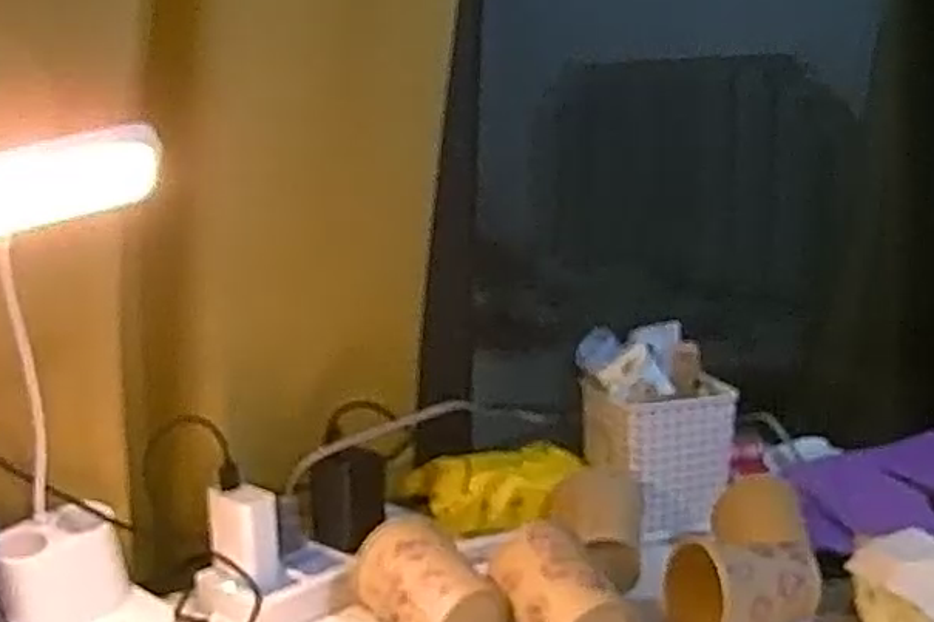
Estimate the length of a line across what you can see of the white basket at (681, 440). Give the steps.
Actual span: about 11.2 cm
Edges: (589, 460), (731, 457)
Apparent span = sqrt((731 - 589)^2 + (460 - 457)^2) = 142 px
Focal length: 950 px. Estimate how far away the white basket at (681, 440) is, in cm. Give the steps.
Distance from the camera = focal length * actual span / apparent span = 950 * 11.2 / 142 = 74.9 cm
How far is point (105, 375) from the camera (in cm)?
54.0
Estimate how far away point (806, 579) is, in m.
0.575
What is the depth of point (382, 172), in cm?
61.3
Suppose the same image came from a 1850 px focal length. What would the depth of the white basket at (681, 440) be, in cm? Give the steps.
Distance from the camera = focal length * actual span / apparent span = 1850 * 11.2 / 142 = 145.9 cm
